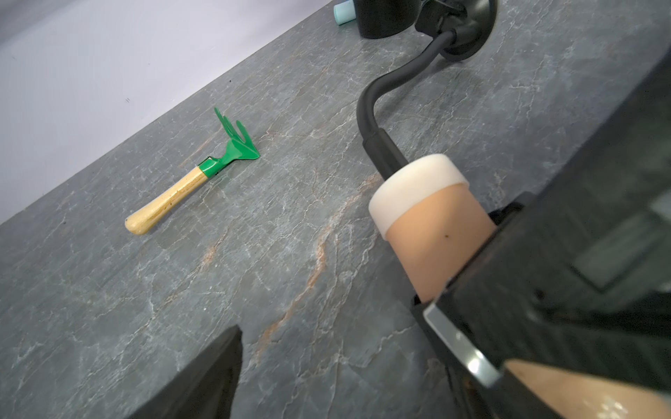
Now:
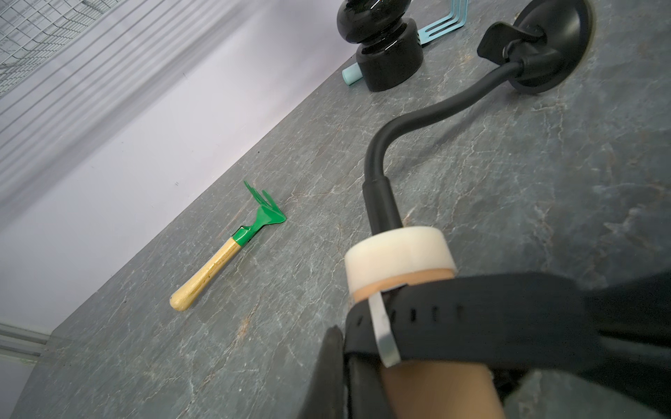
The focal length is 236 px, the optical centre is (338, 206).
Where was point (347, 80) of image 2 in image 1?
[338, 18]
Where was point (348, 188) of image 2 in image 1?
[328, 134]
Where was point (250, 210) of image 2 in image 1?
[218, 142]
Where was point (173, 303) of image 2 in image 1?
[129, 225]
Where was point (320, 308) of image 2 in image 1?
[291, 242]
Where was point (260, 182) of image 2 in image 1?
[231, 114]
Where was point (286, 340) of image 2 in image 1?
[254, 268]
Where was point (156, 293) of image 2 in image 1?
[104, 216]
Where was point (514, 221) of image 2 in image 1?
[476, 183]
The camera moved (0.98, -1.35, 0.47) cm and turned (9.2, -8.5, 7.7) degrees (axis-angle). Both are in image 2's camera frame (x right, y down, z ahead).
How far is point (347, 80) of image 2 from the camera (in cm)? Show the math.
In image 1: (338, 18)
Lens distortion: small, but non-square pixels can throw off triangulation
Depth by eye ≈ 42.2 cm
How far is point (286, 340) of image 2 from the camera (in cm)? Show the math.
In image 1: (254, 268)
Lens distortion: small, but non-square pixels can throw off triangulation
Depth by eye ≈ 18.9 cm
